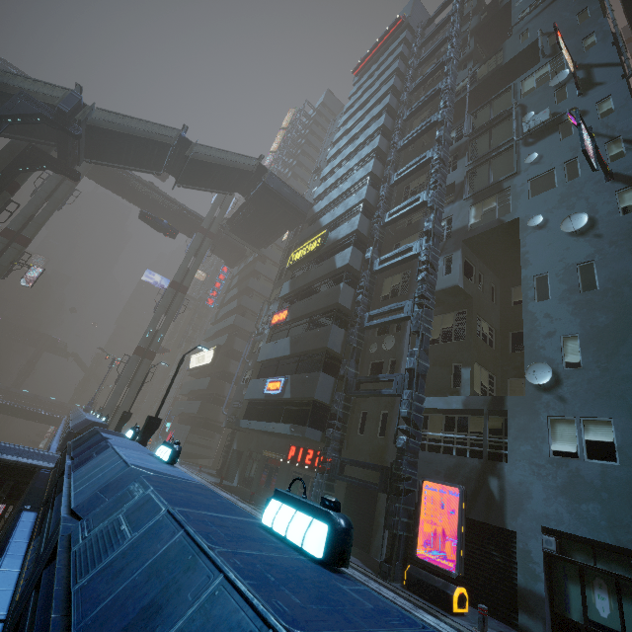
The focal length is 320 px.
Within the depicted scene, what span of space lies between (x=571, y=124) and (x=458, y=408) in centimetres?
1527

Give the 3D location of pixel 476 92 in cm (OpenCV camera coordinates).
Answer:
(1235, -1722, 2433)

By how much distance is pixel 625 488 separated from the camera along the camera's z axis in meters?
8.80

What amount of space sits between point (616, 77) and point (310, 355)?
811 inches

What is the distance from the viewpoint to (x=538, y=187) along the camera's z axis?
51.5 ft

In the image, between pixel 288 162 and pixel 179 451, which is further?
pixel 288 162

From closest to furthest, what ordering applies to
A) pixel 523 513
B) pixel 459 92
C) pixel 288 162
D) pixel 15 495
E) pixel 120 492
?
1. pixel 120 492
2. pixel 523 513
3. pixel 15 495
4. pixel 459 92
5. pixel 288 162

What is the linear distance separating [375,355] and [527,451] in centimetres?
933

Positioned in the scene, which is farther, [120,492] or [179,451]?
[179,451]

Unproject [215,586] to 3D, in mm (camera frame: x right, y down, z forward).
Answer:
(-647, 1743, 2039)

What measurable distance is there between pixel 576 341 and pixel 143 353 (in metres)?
38.2

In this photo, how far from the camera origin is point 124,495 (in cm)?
436

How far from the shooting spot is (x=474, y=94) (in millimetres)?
24484

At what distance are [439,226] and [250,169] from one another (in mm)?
20657

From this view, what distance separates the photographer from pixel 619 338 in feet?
34.1

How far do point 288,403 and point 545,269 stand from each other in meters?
14.8

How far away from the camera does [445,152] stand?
66.2 ft

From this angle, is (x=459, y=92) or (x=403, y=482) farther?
(x=459, y=92)

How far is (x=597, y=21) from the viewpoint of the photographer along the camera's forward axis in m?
17.4

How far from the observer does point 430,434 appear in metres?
15.0

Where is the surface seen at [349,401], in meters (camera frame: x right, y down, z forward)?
(1.78, 4.60, 17.02)

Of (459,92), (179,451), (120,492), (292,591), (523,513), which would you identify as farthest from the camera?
(459,92)

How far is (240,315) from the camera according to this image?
150 ft
